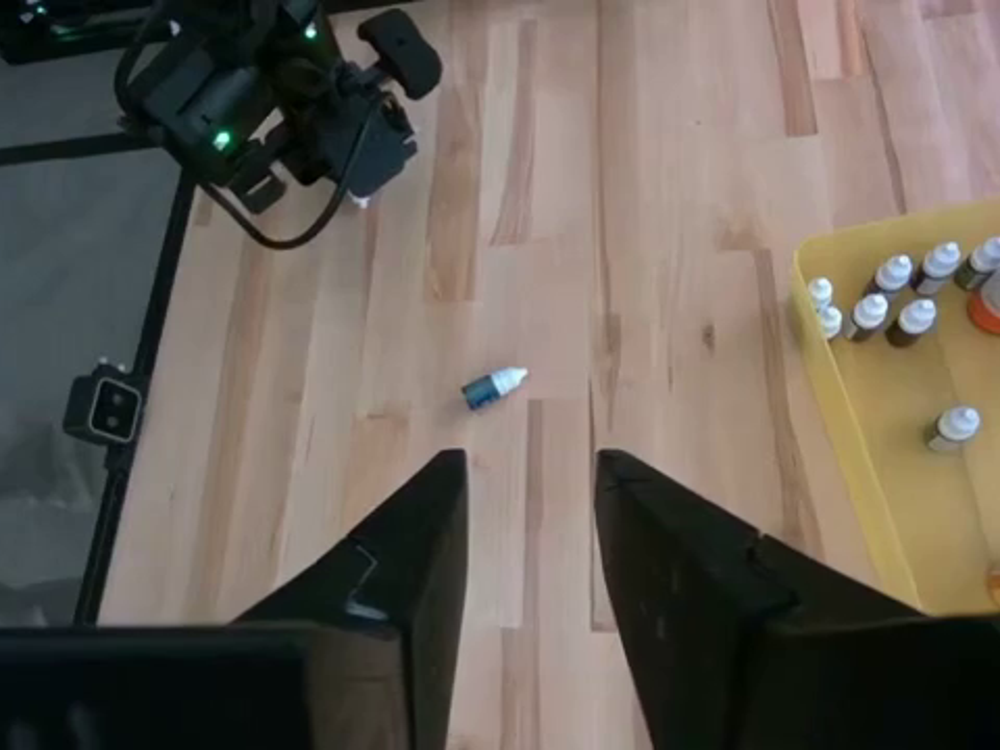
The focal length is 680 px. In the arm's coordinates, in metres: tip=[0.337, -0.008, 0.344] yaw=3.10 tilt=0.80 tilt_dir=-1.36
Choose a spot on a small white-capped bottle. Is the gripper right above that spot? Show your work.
Small white-capped bottle: at (953, 428)
Where the gripper would land: (638, 616)
Offset right in the picture ≈ 0.190 m
Offset up in the picture ≈ 0.098 m
Picture right, in the arm's axes = (cos(yaw), sin(yaw)) = (cos(3.10), sin(3.10)) = (-0.999, 0.042)
Picture up, in the arm's axes = (-sin(yaw), cos(yaw)) = (-0.042, -0.999)
Move = offset right × picture right + offset up × picture up = 0.190 × (-0.999, 0.042) + 0.098 × (-0.042, -0.999) = (-0.194, -0.090) m
Goal = tip + move = (0.337, -0.008) + (-0.194, -0.090) = (0.143, -0.098) m
Length of the move = √((-0.194)² + (-0.090)²) = 0.214 m
Lined up (within 0.02 m)? 0.214 ≥ 0.02, so no
